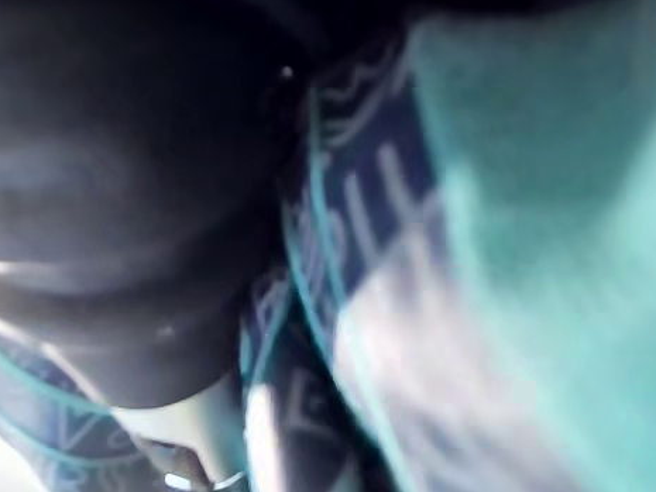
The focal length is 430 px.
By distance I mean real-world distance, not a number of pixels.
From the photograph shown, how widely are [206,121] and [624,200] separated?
0.213 ft

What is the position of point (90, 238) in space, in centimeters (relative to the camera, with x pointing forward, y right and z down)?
(7.0, -3.8, -0.1)

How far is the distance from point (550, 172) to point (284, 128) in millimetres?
45

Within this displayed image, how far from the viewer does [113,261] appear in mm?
73

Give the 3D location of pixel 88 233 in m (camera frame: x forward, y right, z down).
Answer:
(0.069, -0.038, -0.002)

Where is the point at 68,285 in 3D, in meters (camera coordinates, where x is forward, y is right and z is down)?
(0.080, -0.047, 0.007)

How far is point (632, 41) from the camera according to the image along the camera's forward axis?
70mm

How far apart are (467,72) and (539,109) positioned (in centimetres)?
1.3

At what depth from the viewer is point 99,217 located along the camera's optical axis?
67 millimetres

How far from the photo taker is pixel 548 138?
7.0cm

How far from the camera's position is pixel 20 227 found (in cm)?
7.0

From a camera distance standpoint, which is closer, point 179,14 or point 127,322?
point 179,14

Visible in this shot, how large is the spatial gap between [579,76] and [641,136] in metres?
0.014

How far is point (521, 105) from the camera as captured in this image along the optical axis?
0.230ft

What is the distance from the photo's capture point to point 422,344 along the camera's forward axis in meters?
0.071

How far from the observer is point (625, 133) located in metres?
0.068

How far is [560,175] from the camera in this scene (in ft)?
0.232

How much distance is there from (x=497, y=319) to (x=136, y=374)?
70 millimetres

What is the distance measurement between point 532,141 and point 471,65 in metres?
0.017
